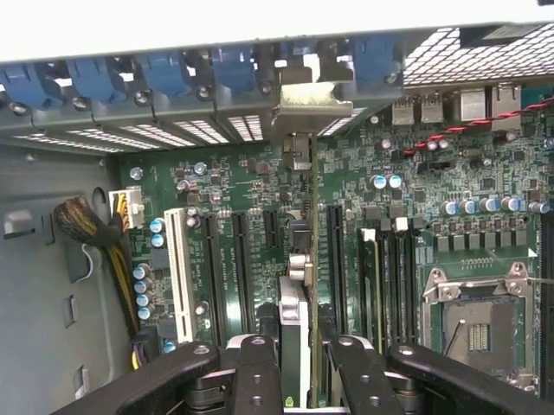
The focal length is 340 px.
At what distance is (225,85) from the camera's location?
0.10m

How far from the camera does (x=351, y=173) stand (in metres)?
0.22

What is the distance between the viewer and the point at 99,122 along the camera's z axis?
11.3 cm

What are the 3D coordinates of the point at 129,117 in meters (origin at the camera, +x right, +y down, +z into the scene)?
(-0.048, -0.031, 0.112)

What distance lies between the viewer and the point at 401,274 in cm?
22.8

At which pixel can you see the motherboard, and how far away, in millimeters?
[251,186], 223 millimeters

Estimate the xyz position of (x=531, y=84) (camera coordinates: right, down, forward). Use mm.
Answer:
(148, -74, 195)

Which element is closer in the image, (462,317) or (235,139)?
(235,139)

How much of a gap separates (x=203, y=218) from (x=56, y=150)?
0.09 m

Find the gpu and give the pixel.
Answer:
(299, 285)

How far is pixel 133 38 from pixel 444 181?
0.21 meters

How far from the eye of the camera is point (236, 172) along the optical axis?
0.728ft

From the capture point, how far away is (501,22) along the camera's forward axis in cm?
7.2

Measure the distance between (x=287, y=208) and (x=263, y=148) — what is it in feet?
0.14

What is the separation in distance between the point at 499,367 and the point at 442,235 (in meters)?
0.10

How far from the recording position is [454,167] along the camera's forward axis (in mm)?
222

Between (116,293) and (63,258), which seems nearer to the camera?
(63,258)

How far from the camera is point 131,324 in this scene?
225 millimetres

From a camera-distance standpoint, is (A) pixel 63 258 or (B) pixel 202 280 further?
(B) pixel 202 280
